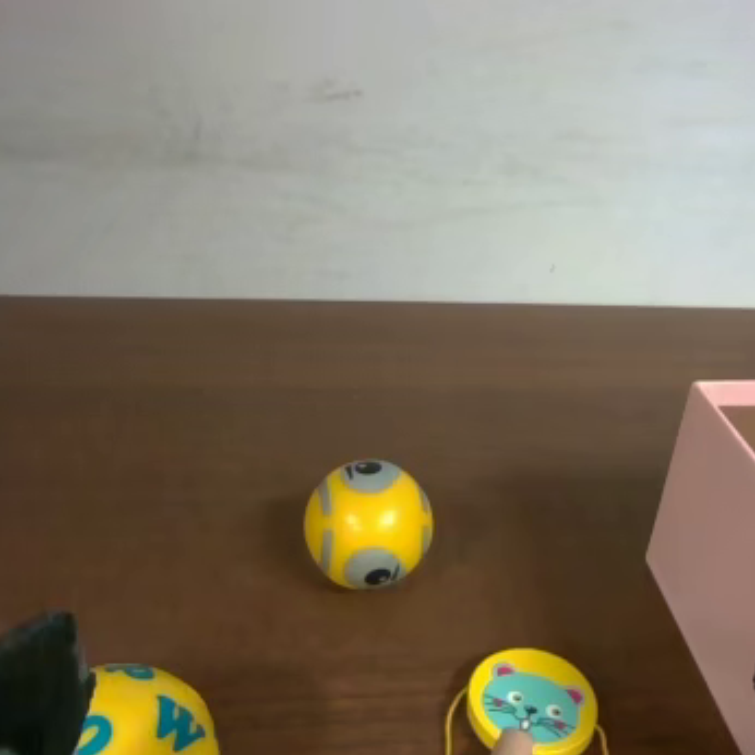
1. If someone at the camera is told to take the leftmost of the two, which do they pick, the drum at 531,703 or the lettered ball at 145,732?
the lettered ball
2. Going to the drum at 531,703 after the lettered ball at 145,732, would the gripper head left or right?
right
